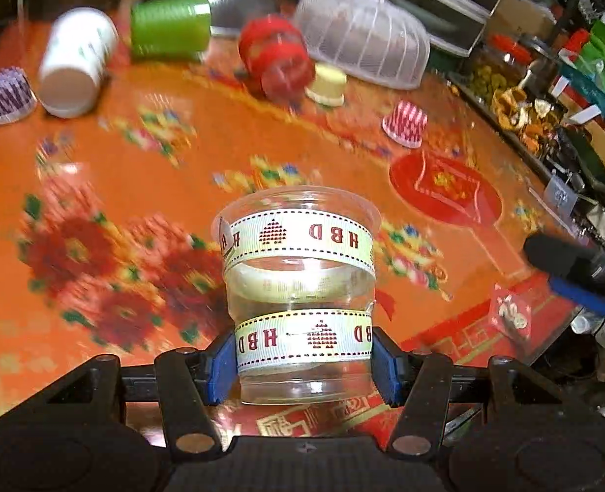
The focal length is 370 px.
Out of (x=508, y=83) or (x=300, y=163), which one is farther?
(x=508, y=83)

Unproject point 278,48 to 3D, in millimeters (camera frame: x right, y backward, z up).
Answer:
(-23, -306, 184)

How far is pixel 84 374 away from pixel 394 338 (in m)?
0.181

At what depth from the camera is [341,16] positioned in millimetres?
411

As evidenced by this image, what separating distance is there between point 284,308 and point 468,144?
0.432 metres

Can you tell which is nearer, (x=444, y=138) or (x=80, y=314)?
(x=80, y=314)

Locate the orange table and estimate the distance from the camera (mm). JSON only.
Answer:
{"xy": [115, 207], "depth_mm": 210}

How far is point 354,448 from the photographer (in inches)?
2.30

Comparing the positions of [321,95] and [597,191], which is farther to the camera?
[597,191]

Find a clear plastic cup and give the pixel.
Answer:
[299,286]

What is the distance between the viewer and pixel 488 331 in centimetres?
24.8

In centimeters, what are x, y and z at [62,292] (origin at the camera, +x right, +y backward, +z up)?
(-12.9, -16.5, -2.5)

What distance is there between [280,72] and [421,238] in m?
0.195

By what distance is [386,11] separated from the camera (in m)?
0.420

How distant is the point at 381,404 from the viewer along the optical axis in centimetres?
18.8

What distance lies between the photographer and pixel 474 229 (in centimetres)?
32.3

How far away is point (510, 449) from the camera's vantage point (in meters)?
0.051

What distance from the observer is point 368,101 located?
418mm

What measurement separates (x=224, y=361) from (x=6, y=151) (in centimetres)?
24.6
